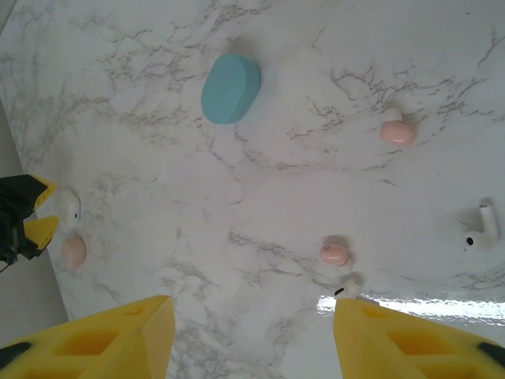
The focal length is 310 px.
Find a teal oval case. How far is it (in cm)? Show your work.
Pixel: (230, 88)
Endpoints: (215, 123), (244, 57)
Size in the image = √((244 − 215)² + (123 − 57)²) = 72 px
Physical size ≈ 5.9 cm
Depth = focal length × physical size / size in the image = 310 × 5.9 / 72 = 25.4 cm
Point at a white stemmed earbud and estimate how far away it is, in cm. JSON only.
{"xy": [479, 236], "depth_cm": 17.8}
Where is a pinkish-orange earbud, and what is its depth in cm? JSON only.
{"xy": [397, 130], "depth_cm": 19.4}
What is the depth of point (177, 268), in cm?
38.7
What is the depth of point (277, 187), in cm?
27.3
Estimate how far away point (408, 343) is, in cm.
7.0
